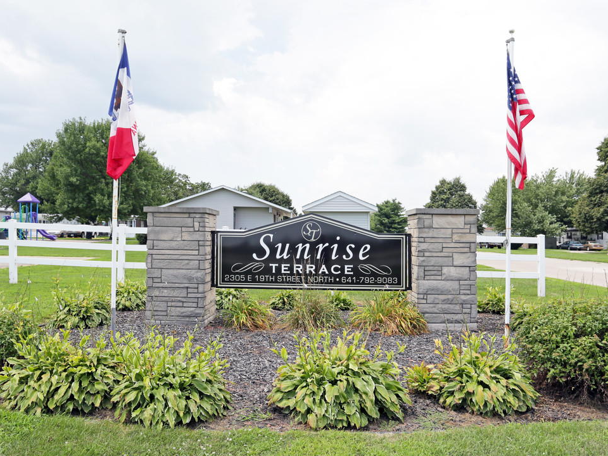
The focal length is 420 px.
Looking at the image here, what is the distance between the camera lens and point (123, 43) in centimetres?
468

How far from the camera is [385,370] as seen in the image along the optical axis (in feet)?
11.3

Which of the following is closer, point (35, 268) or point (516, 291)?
point (516, 291)

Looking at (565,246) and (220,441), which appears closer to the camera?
(220,441)

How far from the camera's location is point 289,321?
231 inches

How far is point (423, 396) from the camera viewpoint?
364cm

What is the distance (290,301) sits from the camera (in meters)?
7.09

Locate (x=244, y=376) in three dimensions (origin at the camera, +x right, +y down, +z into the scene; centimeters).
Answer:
(-57, 143, 408)

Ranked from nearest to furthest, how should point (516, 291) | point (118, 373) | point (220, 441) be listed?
point (220, 441), point (118, 373), point (516, 291)

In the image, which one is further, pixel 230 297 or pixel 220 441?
pixel 230 297

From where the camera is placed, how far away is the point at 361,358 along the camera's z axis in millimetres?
3526

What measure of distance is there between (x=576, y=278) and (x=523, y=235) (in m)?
32.4

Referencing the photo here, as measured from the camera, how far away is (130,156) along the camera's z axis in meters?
4.70

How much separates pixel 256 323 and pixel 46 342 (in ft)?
8.77

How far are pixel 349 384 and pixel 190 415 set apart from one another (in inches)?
47.9

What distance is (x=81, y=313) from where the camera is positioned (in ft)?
19.1

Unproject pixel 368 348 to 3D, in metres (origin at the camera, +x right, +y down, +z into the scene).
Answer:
(0.76, 1.40, 4.94)

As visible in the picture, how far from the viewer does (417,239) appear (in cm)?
594

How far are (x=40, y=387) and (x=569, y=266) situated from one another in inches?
796

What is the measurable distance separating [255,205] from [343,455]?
25.3 meters

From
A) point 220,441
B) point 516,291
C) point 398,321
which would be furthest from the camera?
point 516,291

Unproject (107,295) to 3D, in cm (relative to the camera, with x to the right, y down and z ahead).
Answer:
(-295, 102, 642)

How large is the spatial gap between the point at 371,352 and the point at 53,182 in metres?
37.0
